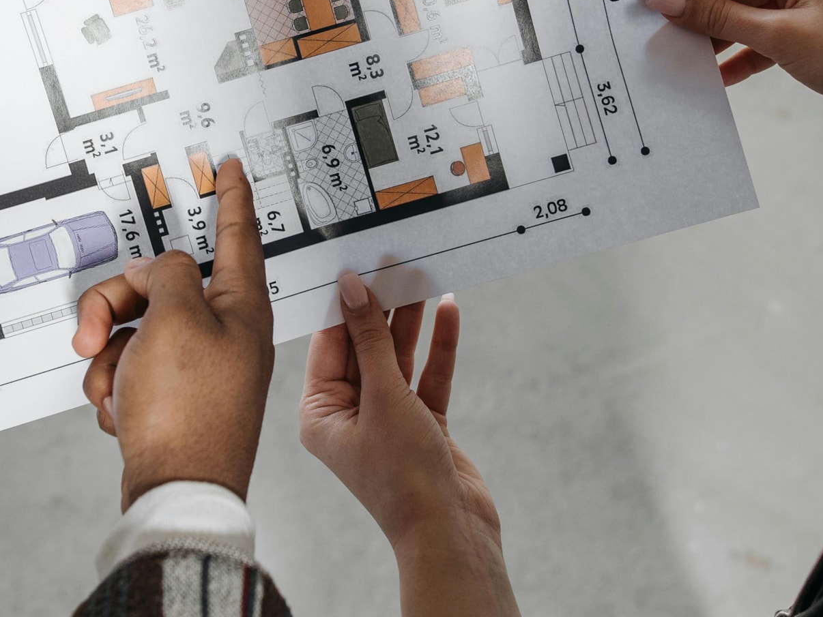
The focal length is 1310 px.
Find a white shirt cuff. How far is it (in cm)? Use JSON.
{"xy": [180, 524], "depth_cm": 50.9}
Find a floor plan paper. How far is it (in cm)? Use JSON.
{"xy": [233, 1], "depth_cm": 64.8}
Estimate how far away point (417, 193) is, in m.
0.657
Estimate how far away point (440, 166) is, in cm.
65.6
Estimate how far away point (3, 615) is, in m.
0.798
